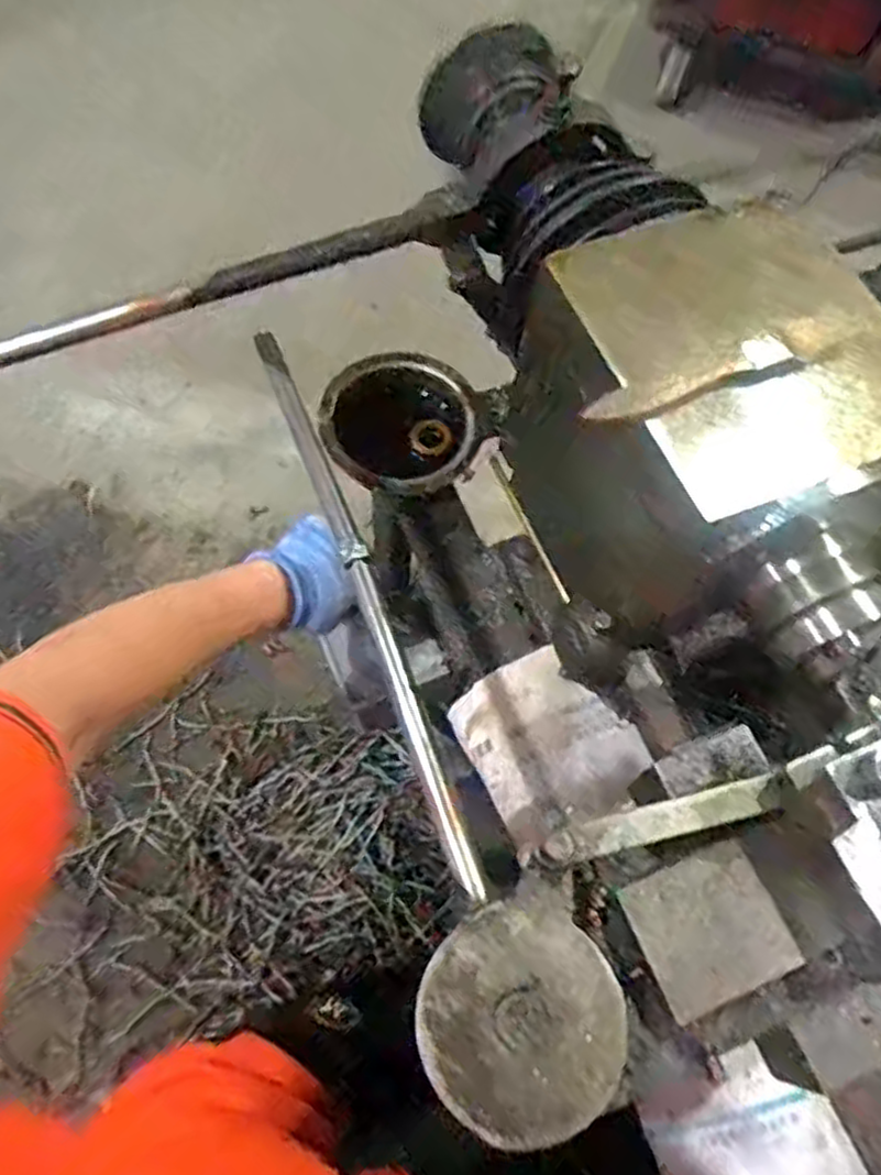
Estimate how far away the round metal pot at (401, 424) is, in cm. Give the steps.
Edge pixels: (319, 428), (484, 428)
Physical size ≈ 14.0 cm
Apparent size = 484 − 319 = 165 px
Focal length ≈ 810 px
Depth = focal length × physical size ÷ apparent size = 810 × 14.0 ÷ 165 = 68.7 cm
